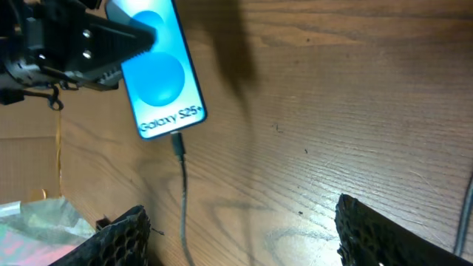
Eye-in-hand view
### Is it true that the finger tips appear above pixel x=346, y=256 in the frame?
Yes.

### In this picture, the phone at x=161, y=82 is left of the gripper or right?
Left.

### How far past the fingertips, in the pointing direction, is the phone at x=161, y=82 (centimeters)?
17.1 cm.

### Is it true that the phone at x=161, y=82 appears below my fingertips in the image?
No.

